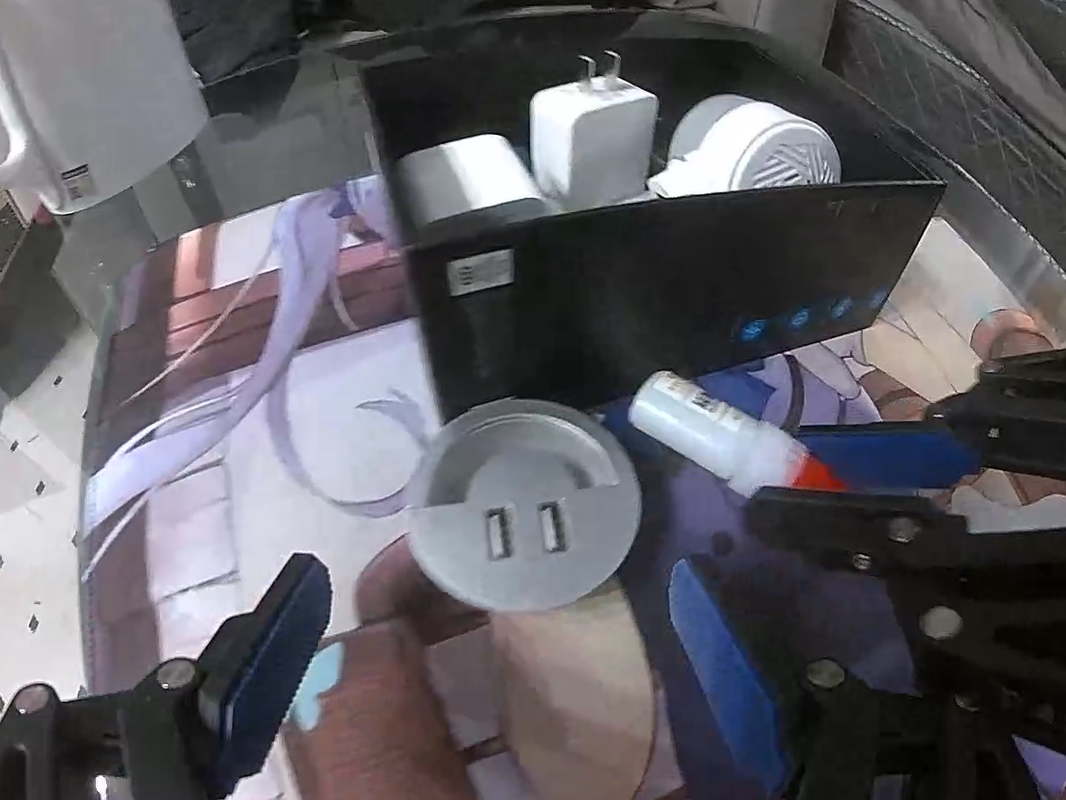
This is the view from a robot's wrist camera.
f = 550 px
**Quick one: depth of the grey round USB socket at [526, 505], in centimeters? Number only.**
13.3

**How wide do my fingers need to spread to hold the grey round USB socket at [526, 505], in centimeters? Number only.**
5.8

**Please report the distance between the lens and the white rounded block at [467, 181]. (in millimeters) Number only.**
160

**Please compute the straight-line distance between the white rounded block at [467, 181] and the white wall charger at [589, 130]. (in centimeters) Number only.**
5.3

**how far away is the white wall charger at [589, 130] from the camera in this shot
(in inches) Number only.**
6.9

